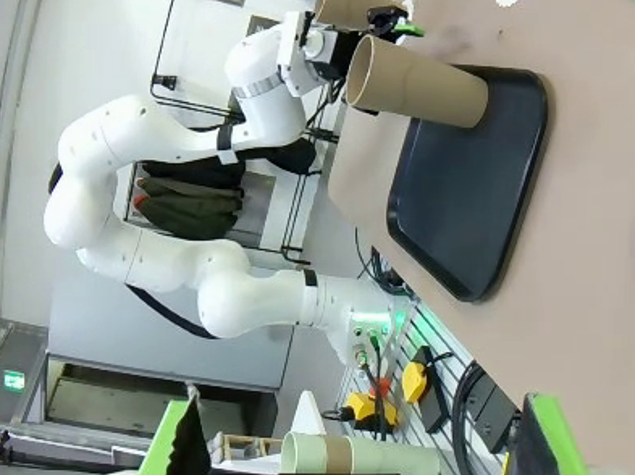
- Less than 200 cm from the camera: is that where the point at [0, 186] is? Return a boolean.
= False
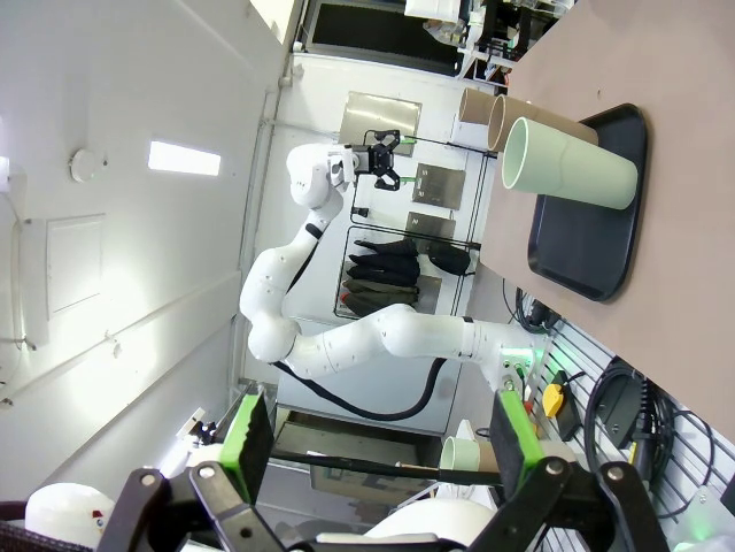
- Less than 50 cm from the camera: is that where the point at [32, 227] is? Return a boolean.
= False
